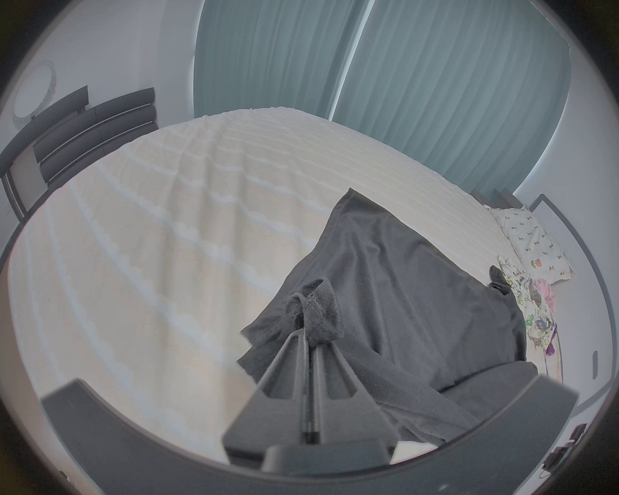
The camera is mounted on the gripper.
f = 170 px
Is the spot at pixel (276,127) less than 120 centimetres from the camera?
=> yes
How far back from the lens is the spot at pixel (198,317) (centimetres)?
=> 12.3 centimetres
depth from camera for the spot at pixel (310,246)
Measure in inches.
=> 8.0 inches
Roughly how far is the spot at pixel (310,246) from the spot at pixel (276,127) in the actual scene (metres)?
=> 0.532 metres
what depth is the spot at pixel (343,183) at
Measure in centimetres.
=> 33.8 centimetres
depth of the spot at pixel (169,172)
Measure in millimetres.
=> 229 millimetres
